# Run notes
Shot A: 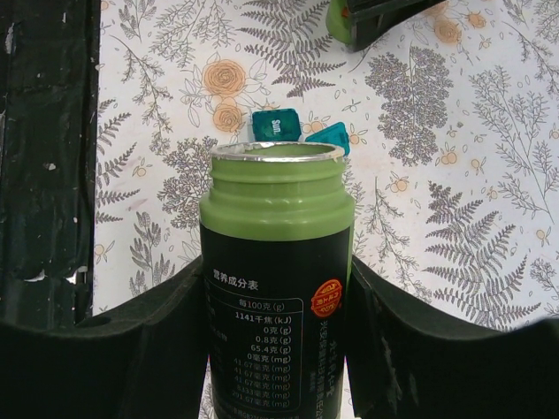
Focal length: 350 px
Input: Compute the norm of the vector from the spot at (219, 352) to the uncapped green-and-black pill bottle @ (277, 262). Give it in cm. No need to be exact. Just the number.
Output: 4
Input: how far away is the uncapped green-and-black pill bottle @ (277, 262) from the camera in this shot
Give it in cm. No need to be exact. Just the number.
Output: 9
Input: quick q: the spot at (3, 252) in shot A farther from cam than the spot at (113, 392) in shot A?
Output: Yes
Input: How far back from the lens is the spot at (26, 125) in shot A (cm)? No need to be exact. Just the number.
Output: 30
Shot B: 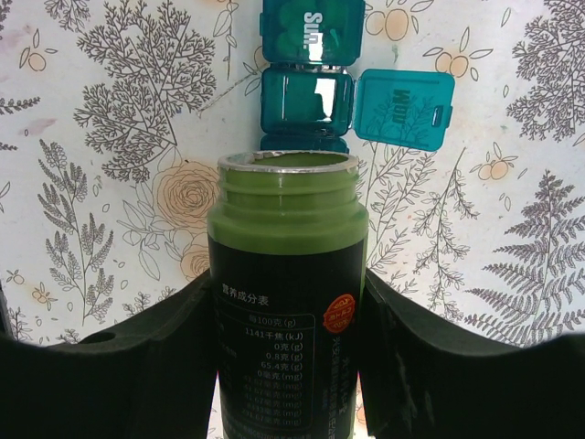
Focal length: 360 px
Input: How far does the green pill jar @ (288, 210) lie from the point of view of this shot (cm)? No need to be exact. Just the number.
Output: 9
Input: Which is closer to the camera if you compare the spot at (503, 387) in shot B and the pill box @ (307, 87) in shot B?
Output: spot at (503, 387) in shot B
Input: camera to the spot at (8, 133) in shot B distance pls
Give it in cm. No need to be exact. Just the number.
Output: 17
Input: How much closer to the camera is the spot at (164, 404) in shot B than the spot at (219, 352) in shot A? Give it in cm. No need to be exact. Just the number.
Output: 3
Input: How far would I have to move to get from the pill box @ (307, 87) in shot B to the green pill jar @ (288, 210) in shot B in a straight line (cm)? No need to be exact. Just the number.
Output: 8
